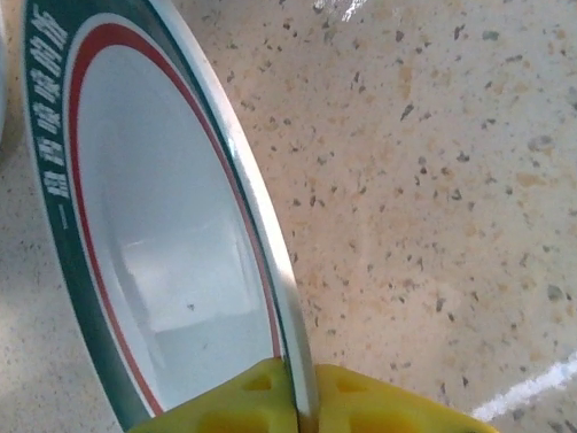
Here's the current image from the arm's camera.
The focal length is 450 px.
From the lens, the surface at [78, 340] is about 0.23 m away.
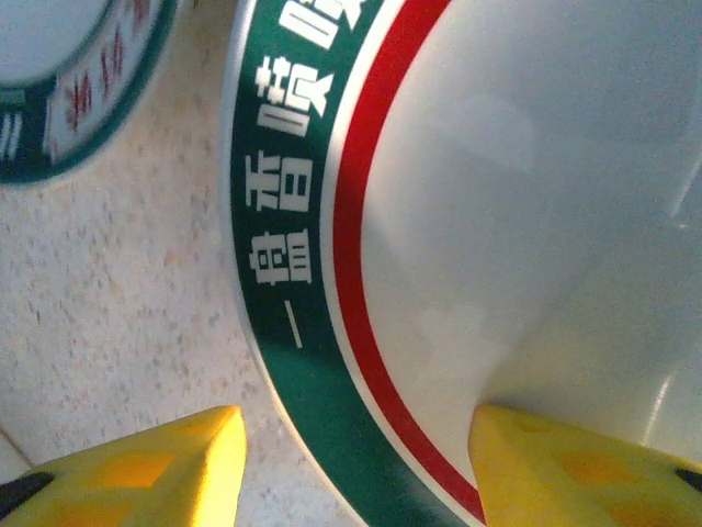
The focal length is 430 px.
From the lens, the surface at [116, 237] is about 0.13 m away.
